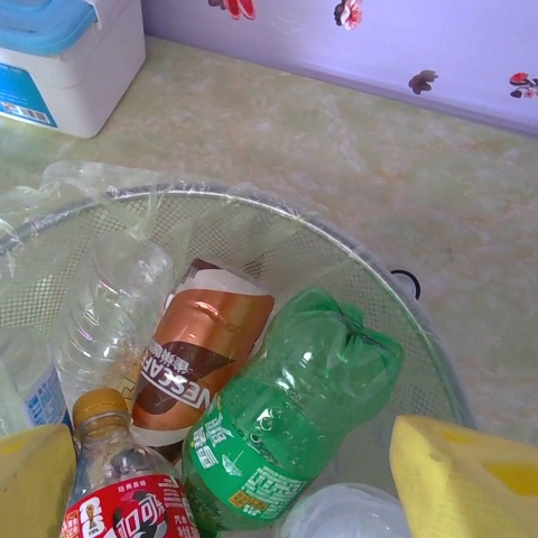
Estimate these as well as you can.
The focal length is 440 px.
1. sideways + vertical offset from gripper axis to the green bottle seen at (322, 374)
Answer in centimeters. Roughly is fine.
right by 4, down by 5
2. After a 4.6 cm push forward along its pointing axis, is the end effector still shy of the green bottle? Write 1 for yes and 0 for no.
1
